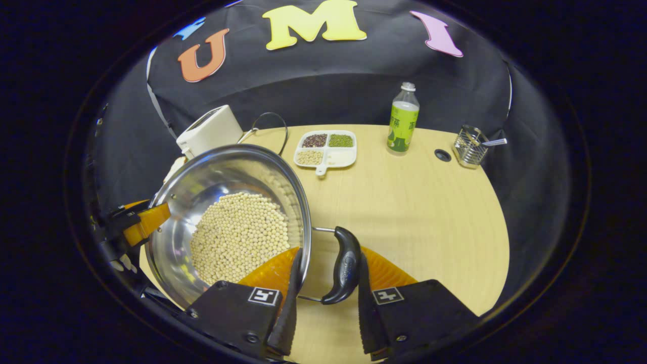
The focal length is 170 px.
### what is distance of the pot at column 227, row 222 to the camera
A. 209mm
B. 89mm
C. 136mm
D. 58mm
A

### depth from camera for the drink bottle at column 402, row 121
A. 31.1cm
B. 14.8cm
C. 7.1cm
A

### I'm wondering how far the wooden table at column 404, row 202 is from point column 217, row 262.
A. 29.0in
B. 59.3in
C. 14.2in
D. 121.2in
C

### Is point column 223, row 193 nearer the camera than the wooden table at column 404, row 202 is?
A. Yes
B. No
A

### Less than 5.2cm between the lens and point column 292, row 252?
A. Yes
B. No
B

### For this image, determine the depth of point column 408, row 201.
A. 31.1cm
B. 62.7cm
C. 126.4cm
A

